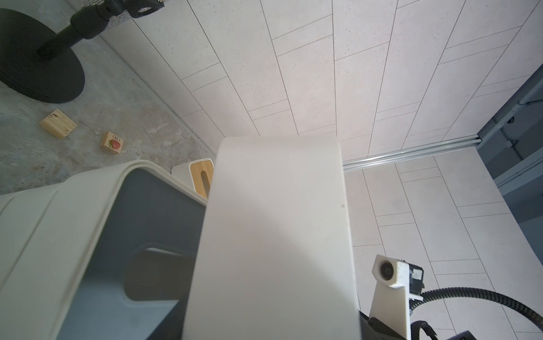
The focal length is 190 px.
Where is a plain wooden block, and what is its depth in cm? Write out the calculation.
Pixel: (58, 124)
Edge pixels: (50, 133), (65, 115)
Size in pixels = √((65 − 50)² + (133 − 115)²) = 23 px
Real size ≈ 3.3 cm
Depth = focal length × real size ÷ size in pixels = 190 × 3.3 ÷ 23 = 27.3 cm
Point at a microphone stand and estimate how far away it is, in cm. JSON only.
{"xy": [40, 58], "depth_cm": 27.7}
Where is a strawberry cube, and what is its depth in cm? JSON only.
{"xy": [112, 143], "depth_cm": 35.5}
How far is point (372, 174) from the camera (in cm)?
78.9
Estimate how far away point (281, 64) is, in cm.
46.5
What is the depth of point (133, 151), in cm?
40.4
